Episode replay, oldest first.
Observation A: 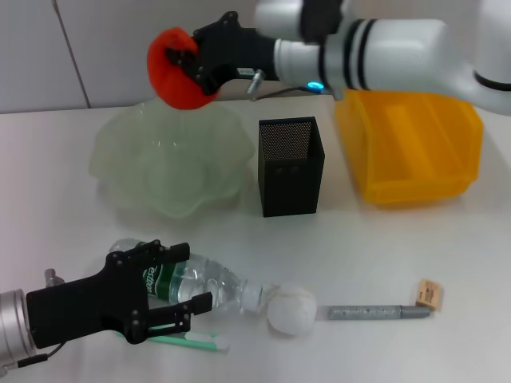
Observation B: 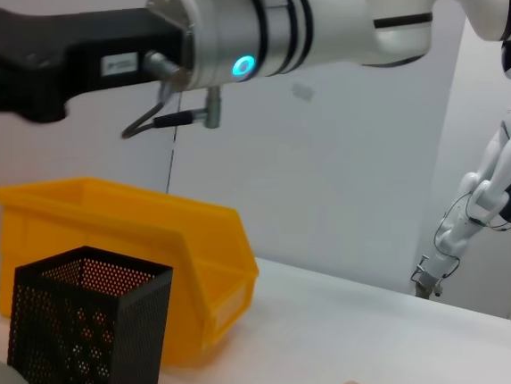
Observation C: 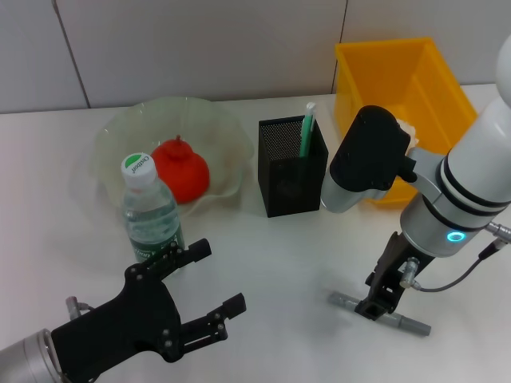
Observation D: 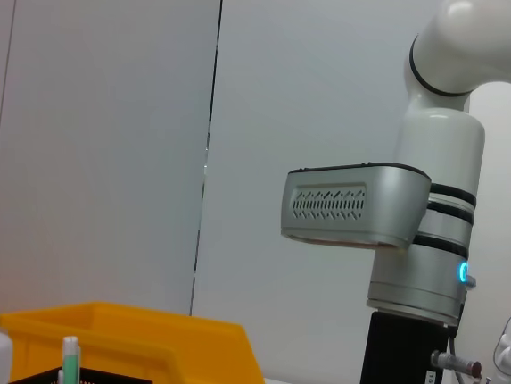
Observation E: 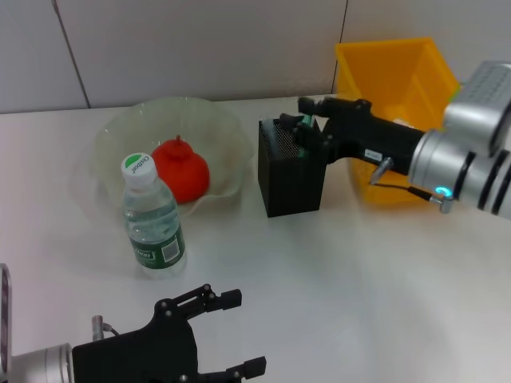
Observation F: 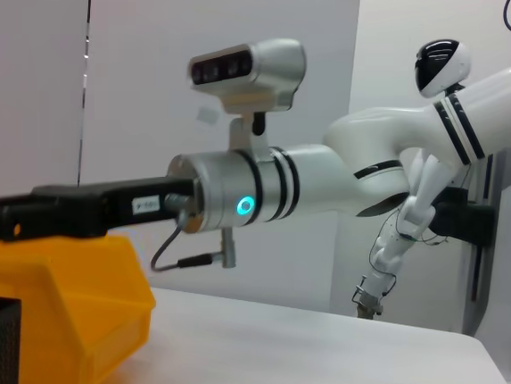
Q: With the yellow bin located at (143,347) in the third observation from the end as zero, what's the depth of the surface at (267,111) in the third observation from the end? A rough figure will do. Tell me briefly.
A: Estimated 44 centimeters.
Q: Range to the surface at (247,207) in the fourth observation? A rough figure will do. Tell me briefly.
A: Looks like 87 centimeters.
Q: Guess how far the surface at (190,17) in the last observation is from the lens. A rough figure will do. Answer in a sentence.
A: I'd estimate 79 centimeters.
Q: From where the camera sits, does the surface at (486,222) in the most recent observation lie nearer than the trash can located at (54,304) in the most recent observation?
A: no
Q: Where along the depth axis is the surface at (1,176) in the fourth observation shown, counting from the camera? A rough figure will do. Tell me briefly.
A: Approximately 55 centimeters.
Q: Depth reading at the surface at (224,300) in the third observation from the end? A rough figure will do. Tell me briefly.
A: About 86 centimeters.
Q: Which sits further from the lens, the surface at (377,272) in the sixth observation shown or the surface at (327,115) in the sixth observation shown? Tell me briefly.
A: Probably the surface at (377,272) in the sixth observation shown.
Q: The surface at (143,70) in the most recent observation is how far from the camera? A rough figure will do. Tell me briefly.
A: Around 81 centimeters.
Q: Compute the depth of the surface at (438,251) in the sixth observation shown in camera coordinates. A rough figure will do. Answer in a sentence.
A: Its depth is about 242 centimeters.
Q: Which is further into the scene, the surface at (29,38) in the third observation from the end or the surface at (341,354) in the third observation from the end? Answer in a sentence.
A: The surface at (341,354) in the third observation from the end sits farther back.
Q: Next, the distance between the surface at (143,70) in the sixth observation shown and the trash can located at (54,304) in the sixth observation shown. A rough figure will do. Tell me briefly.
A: ~49 centimeters
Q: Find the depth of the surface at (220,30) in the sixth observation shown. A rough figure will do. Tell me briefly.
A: 78 centimeters or so.
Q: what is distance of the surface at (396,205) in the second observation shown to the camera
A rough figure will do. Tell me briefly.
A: Around 80 centimeters.
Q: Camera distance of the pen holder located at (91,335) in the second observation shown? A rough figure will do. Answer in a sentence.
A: It's 31 centimeters away.
